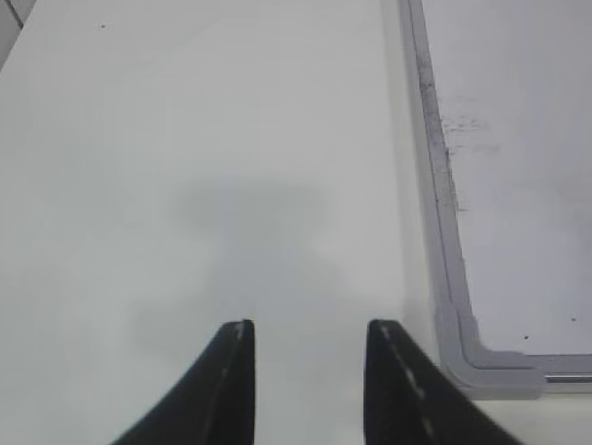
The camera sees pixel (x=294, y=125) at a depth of 18 inches.
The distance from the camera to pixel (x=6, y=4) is 22 inches.
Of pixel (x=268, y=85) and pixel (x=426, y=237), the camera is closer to pixel (x=426, y=237).
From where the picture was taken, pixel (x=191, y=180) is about 17 inches away.
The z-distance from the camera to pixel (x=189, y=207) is 16 inches.
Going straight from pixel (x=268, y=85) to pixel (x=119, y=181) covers 5 inches.
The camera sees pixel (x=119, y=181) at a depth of 17 inches.
